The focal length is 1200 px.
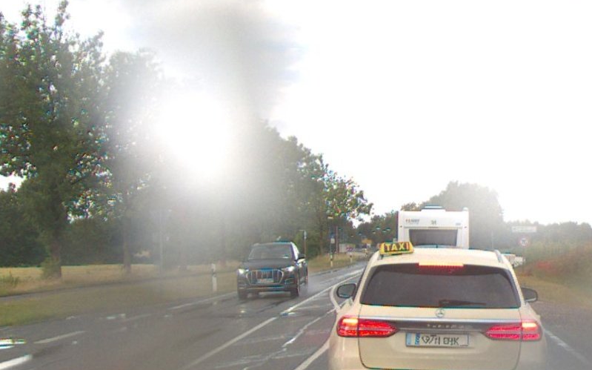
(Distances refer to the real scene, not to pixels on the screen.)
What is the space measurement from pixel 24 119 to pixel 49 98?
1.64 metres

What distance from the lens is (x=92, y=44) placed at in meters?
56.0

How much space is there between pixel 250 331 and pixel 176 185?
47.2 m

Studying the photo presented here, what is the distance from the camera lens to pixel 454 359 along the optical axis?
9.03 m

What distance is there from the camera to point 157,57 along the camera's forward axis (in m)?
70.6

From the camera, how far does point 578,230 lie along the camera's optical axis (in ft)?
216

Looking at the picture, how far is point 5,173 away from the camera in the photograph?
5656 centimetres

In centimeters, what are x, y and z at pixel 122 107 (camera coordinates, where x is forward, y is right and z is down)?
(5994, -833, -356)

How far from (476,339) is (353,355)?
951mm

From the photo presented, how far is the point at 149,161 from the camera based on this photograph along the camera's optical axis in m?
68.9

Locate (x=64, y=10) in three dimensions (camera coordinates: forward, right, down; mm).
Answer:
(59731, -11001, -7919)

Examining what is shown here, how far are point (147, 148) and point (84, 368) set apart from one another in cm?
5298

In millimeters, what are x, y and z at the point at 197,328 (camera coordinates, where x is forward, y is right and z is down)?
(23276, -1875, 2636)

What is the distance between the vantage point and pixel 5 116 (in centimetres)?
4734

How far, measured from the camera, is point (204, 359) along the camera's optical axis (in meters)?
16.5

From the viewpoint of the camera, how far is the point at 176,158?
73904 mm

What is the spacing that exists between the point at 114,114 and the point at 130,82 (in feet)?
7.65
